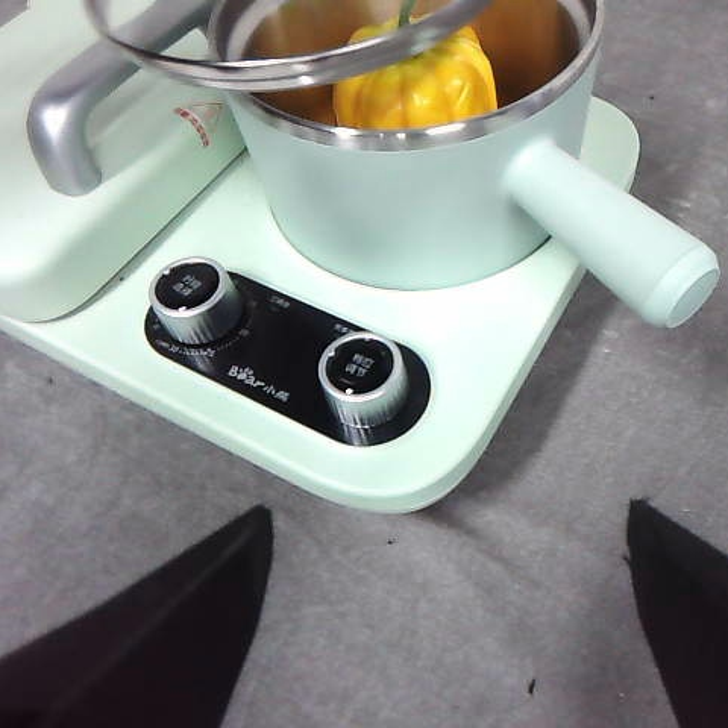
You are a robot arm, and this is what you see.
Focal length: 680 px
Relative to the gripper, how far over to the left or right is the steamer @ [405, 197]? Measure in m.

Left: 0.016 m

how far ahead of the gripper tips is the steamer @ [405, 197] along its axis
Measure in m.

0.159 m

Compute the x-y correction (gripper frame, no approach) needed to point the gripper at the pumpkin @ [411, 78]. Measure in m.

Left: 0.016 m, then up: 0.079 m

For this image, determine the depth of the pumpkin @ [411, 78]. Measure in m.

0.306 m

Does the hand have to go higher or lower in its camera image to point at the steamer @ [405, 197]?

Up

